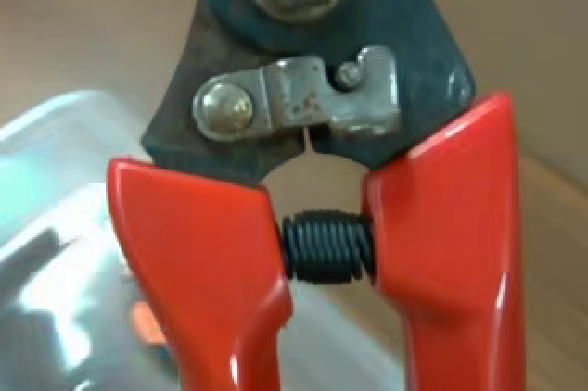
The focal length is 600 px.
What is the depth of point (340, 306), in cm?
46.7
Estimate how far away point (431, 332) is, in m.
0.079
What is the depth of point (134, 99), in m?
0.547
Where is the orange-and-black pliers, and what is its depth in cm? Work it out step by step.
Location: (321, 62)
Opposite edges: (123, 248), (518, 252)
Apparent size = √((518 − 123)² + (252 − 248)²) = 395 px
Physical size ≈ 5.0 cm
Distance = focal length × physical size ÷ apparent size = 600 × 5.0 ÷ 395 = 7.6 cm
